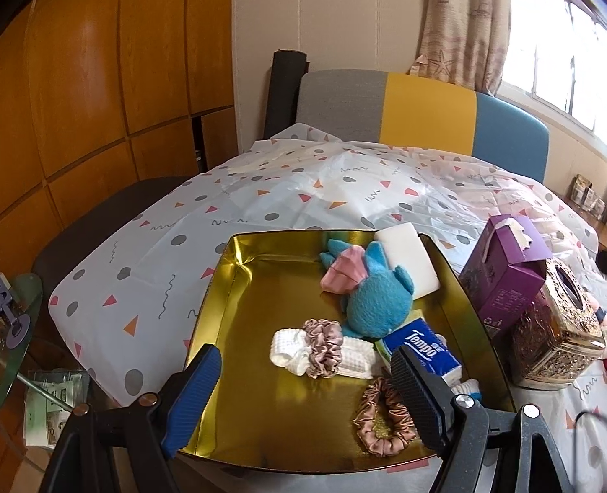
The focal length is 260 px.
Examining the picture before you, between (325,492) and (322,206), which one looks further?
(322,206)

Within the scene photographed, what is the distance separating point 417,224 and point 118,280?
550 mm

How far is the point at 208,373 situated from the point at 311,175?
557 millimetres

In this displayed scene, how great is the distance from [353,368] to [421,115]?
0.995 metres

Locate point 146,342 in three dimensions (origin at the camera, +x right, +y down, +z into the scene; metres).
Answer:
(-0.190, 0.110, 0.253)

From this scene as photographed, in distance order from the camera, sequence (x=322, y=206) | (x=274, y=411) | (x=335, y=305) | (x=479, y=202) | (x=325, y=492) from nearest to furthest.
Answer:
(x=325, y=492) < (x=274, y=411) < (x=335, y=305) < (x=322, y=206) < (x=479, y=202)

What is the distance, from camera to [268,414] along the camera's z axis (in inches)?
7.57

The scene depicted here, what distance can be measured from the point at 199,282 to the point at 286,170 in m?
0.395

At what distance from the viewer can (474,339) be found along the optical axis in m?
0.211

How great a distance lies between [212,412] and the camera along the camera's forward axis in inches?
7.48

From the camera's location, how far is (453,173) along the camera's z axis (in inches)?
29.99

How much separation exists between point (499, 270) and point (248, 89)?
5.080 feet

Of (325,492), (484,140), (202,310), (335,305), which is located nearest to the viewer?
(325,492)

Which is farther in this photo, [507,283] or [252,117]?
[252,117]

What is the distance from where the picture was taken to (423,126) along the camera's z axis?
0.864 meters

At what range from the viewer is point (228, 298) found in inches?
12.23

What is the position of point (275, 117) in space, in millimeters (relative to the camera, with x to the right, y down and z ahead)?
(-137, -639, 1147)

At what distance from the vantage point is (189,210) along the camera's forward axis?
53.4cm

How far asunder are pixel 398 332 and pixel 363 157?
1.807 feet

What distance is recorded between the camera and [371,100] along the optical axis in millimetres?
910

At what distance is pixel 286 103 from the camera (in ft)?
3.599

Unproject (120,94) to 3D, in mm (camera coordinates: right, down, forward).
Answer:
(-683, -607, 663)

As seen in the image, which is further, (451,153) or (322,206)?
(451,153)
